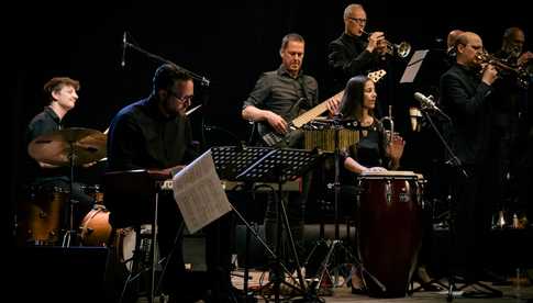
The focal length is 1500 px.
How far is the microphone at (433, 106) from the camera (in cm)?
1154.7
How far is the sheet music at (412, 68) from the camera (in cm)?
1244.5
